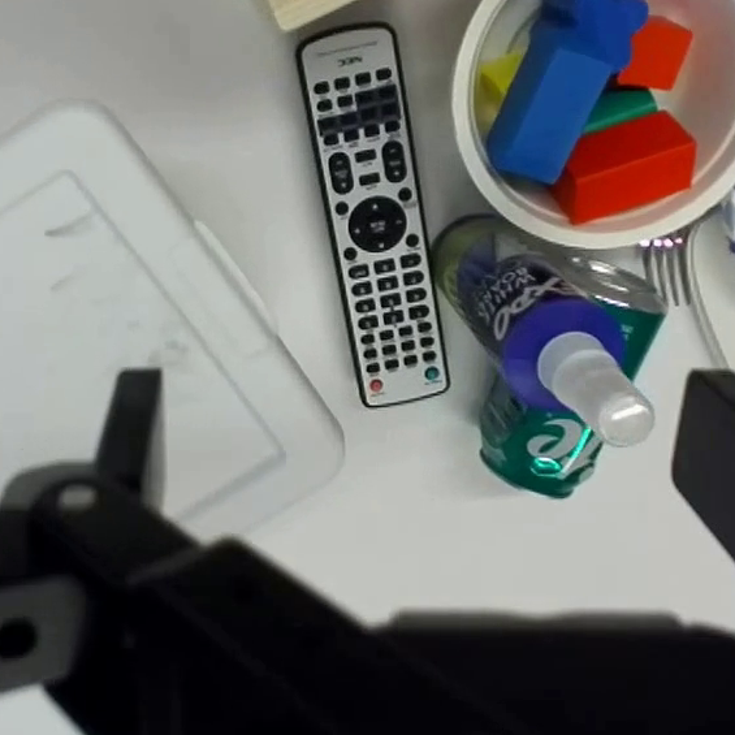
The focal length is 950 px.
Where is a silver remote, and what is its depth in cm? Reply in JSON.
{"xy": [350, 57], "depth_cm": 47.3}
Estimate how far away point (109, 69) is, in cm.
48.2
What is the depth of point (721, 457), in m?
0.145
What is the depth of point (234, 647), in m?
0.084
